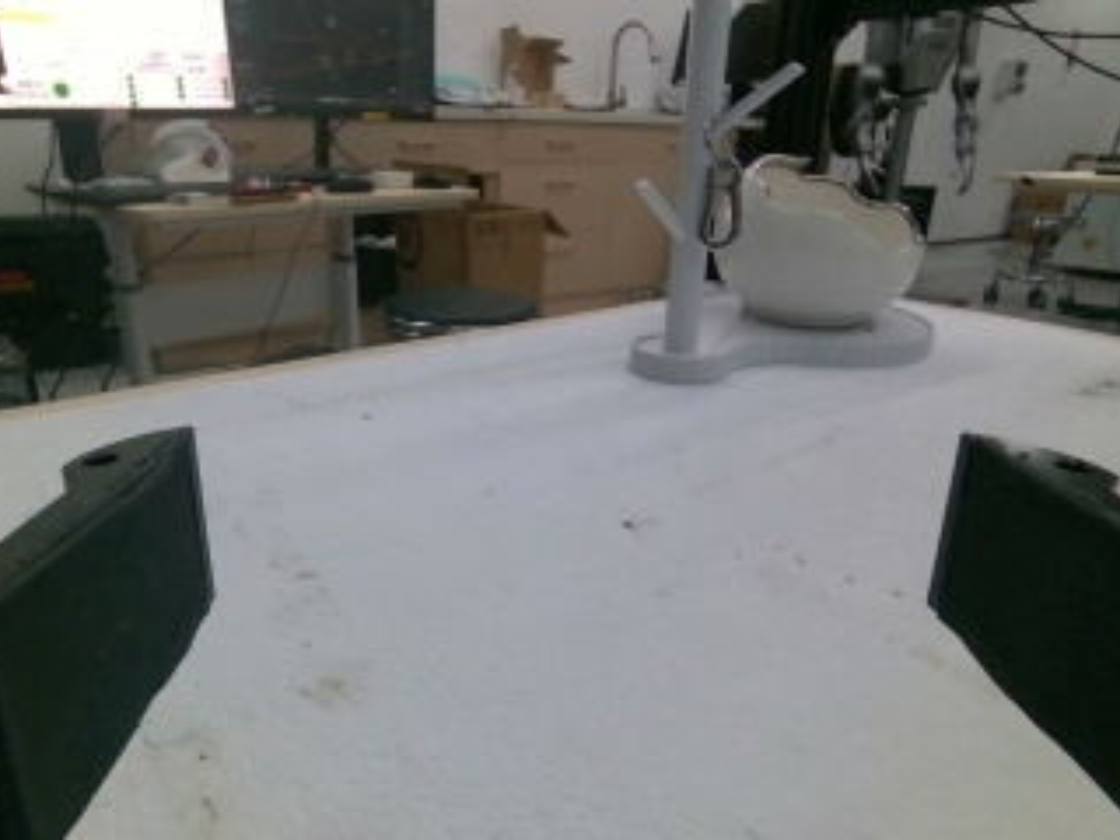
The span of the white bowl at [820, 260] from edge to edge is 111 mm.
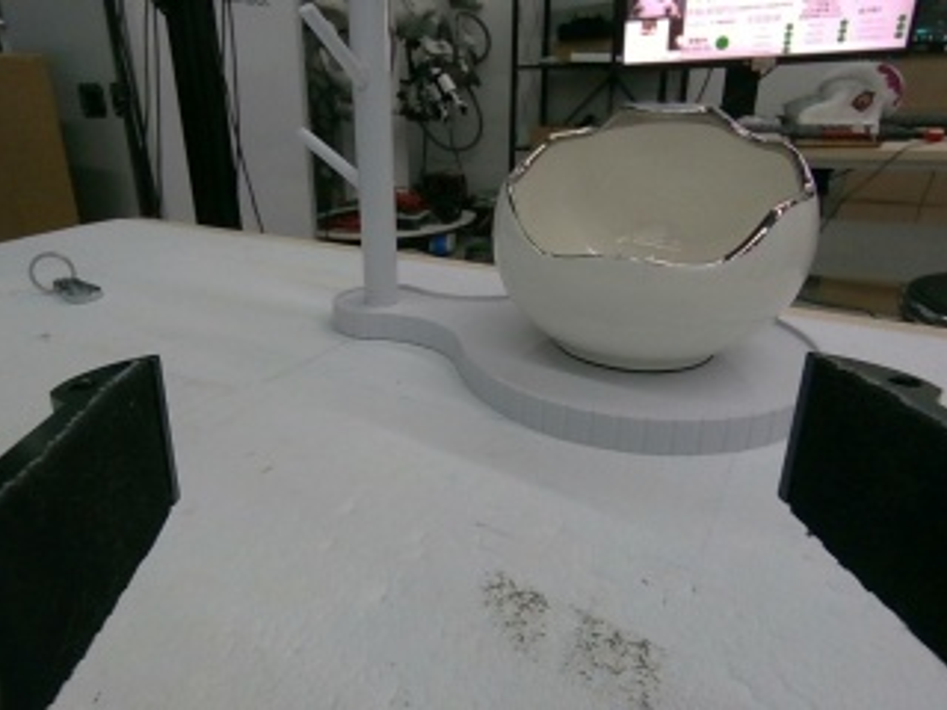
The span of the white egg-shaped bowl at [655, 235] from edge to edge is 123 mm.
